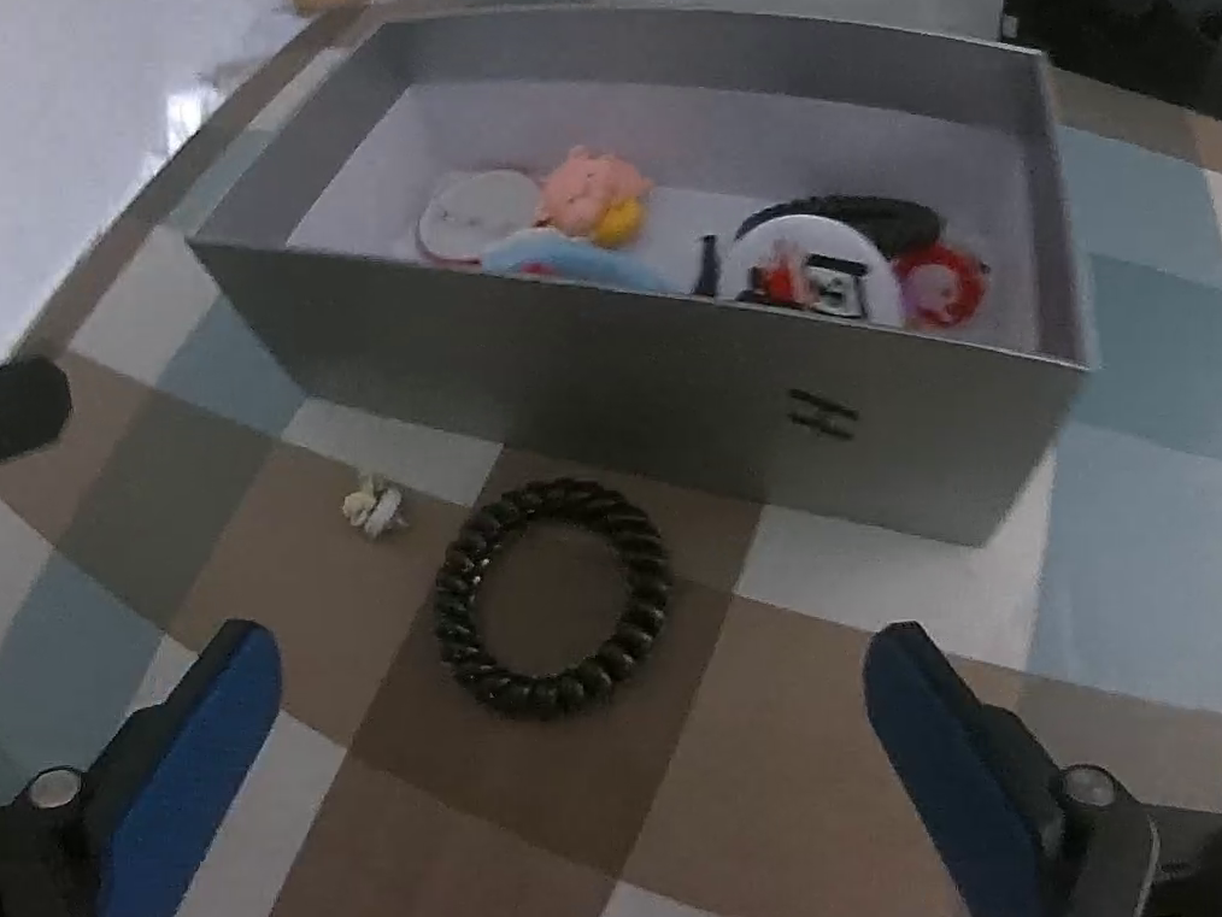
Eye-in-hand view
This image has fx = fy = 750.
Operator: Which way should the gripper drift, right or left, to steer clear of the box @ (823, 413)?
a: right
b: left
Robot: b
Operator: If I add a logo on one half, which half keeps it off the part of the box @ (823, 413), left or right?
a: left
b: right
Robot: a
